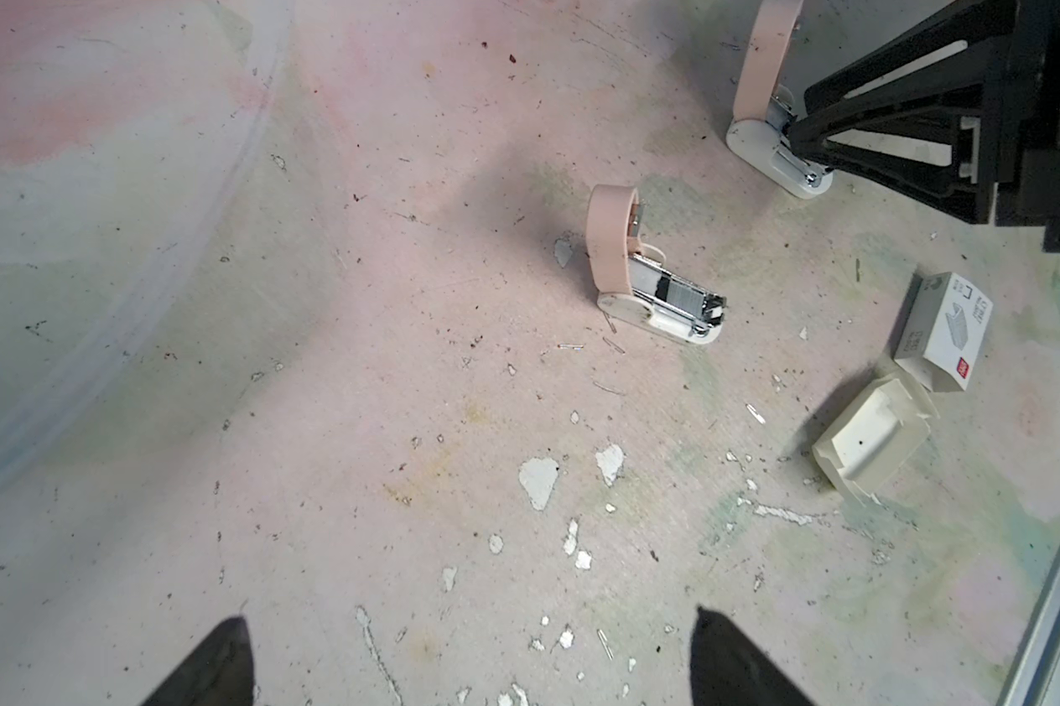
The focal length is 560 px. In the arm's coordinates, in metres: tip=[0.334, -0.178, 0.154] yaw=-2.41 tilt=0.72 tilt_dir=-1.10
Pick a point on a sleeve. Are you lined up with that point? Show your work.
Sleeve: pixel (948, 327)
Going straight down, the gripper lands at: (386, 528)
Error right in the picture ≈ 0.286 m
Error up in the picture ≈ 0.086 m
Picture right, in the arm's axes = (cos(yaw), sin(yaw)) = (cos(-2.41), sin(-2.41)) = (-0.744, -0.668)
Picture up, in the arm's axes = (-sin(yaw), cos(yaw)) = (0.668, -0.744)
Move = error right × picture right + error up × picture up = 0.286 × (-0.744, -0.668) + 0.086 × (0.668, -0.744) = (-0.155, -0.255) m
Goal = tip + move = (0.334, -0.178) + (-0.155, -0.255) = (0.179, -0.433) m
Distance to move = √((-0.155)² + (-0.255)²) = 0.298 m
Lined up (within 0.02 m)? 0.298 ≥ 0.02, so no
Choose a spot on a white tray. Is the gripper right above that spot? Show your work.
White tray: pixel (865, 453)
Going straight down, the gripper lands at: (386, 528)
Error right in the picture ≈ 0.240 m
Error up in the picture ≈ 0.026 m
Picture right, in the arm's axes = (cos(yaw), sin(yaw)) = (cos(-2.41), sin(-2.41)) = (-0.744, -0.668)
Picture up, in the arm's axes = (-sin(yaw), cos(yaw)) = (0.668, -0.744)
Move = error right × picture right + error up × picture up = 0.240 × (-0.744, -0.668) + 0.026 × (0.668, -0.744) = (-0.161, -0.180) m
Goal = tip + move = (0.334, -0.178) + (-0.161, -0.180) = (0.173, -0.358) m
Distance to move = √((-0.161)² + (-0.180)²) = 0.241 m
Lined up (within 0.02 m)? 0.241 ≥ 0.02, so no
